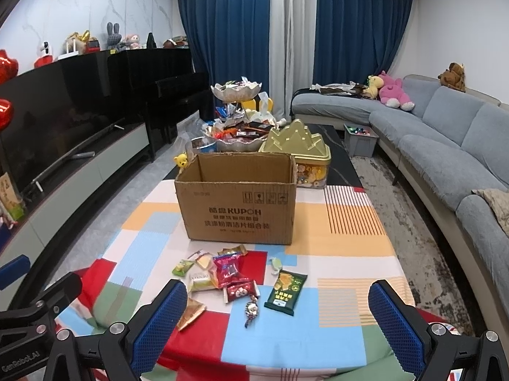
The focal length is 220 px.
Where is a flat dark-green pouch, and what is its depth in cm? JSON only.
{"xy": [286, 292], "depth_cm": 37.4}
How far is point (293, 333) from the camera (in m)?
0.32
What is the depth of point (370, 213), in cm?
57.1
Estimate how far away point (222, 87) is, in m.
0.74
